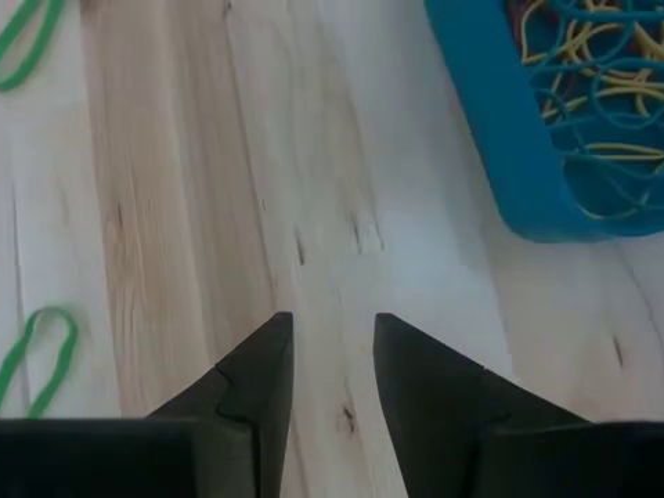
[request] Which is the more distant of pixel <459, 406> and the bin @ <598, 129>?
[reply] The bin @ <598, 129>
